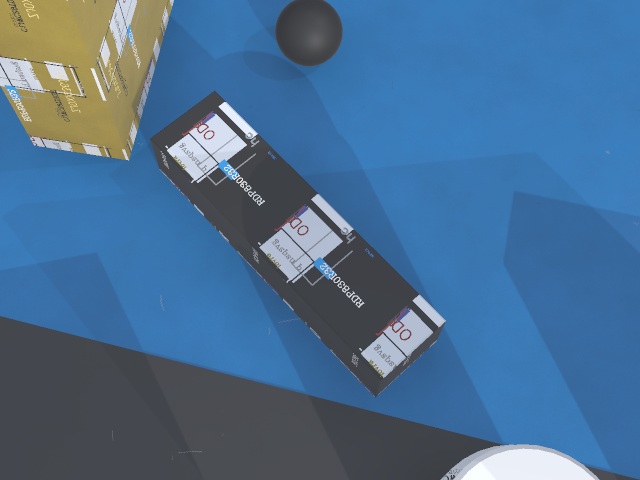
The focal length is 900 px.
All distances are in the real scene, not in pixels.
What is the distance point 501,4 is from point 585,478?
1.074 ft

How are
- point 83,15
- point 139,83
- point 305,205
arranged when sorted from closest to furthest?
point 83,15, point 305,205, point 139,83

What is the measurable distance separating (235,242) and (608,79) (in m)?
0.248

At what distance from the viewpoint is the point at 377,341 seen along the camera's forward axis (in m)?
0.439

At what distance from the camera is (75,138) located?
502mm

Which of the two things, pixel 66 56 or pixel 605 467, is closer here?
pixel 66 56

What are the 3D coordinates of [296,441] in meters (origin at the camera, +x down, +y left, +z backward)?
(0.102, 0.012, -0.456)

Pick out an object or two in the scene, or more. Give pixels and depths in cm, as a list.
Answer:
- ball (309, 32): 51.0 cm

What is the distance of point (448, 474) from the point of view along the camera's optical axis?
1.171ft

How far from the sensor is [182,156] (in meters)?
0.477

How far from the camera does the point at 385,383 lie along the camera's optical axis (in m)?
0.453

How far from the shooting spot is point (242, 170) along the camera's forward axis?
18.67 inches

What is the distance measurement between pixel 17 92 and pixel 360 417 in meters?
0.243

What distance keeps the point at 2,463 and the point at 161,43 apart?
0.258 metres

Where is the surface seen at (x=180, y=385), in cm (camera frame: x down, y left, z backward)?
(7.5, 7.2, -46.6)

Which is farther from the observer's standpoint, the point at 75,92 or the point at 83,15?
the point at 75,92

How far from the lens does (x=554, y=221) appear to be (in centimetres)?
50.7

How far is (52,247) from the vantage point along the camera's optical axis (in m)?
0.496
